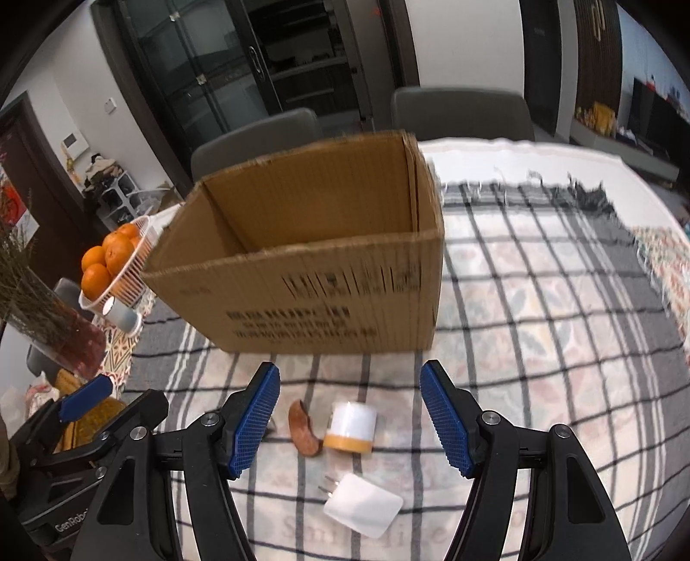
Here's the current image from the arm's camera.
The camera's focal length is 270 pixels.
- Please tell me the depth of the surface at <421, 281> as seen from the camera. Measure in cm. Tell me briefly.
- The surface at <421, 281> lies at roughly 15.0 cm from the camera.
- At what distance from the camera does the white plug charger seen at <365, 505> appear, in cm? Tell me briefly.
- The distance from the camera to the white plug charger seen at <365, 505> is 16.0 cm.
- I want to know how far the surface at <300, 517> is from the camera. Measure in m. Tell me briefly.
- The depth of the surface at <300, 517> is 0.176 m.
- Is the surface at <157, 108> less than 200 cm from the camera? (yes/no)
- Yes
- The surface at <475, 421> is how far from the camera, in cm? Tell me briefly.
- From where the picture was taken, the surface at <475, 421> is about 7.3 cm away.
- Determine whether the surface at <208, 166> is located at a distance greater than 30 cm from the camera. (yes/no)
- Yes
